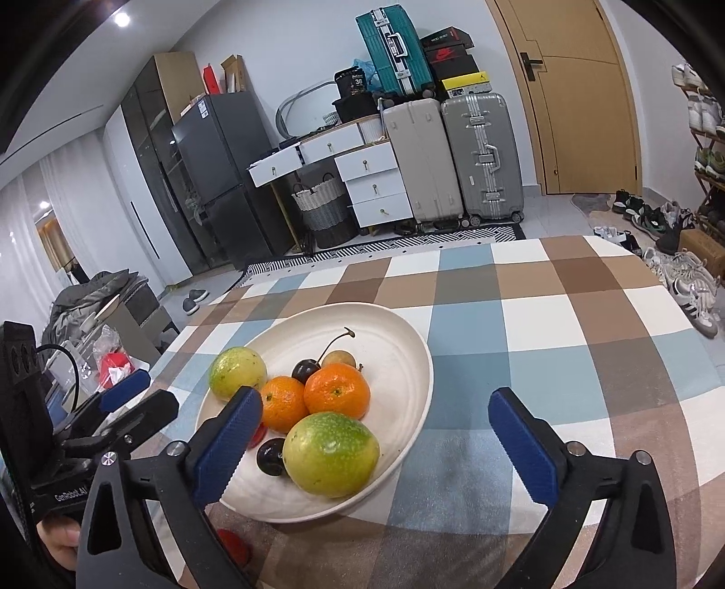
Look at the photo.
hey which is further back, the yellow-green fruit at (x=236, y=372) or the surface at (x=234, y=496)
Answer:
The yellow-green fruit at (x=236, y=372)
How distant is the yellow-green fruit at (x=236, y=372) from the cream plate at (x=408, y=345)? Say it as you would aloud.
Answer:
Fourteen centimetres
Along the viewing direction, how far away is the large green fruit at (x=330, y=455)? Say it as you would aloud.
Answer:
Twelve centimetres
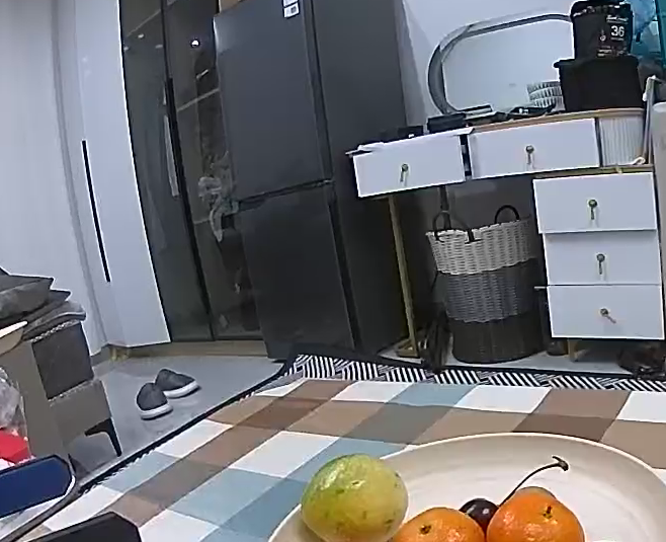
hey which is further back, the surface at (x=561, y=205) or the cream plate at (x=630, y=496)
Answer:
The surface at (x=561, y=205)
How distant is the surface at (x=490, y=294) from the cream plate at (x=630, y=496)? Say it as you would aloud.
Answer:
One hundred sixty-six centimetres
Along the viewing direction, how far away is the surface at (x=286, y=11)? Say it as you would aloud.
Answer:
Two hundred seventeen centimetres
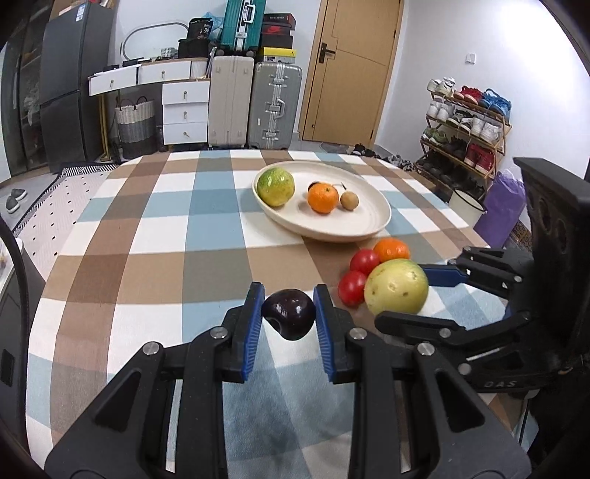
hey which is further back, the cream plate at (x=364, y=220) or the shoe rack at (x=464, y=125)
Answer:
The shoe rack
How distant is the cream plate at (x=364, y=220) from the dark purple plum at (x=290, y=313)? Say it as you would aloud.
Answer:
Twenty-four centimetres
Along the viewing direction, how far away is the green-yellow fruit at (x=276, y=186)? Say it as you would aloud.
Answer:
Twenty-seven centimetres
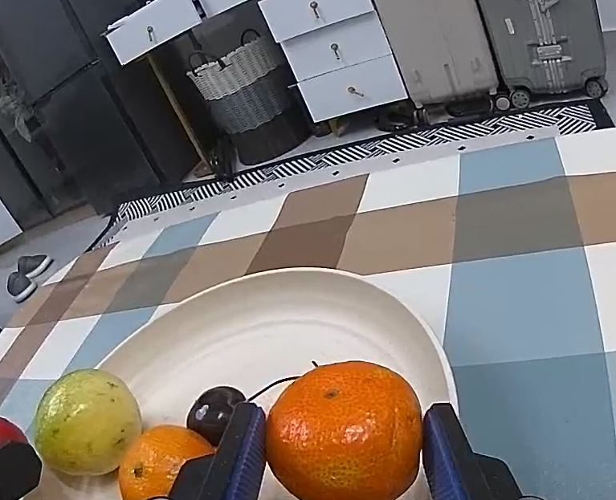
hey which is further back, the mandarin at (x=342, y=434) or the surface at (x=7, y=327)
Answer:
The surface at (x=7, y=327)
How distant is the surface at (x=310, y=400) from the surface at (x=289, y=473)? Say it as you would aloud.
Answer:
Two centimetres
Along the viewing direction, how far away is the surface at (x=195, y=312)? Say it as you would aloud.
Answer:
Twenty-five centimetres
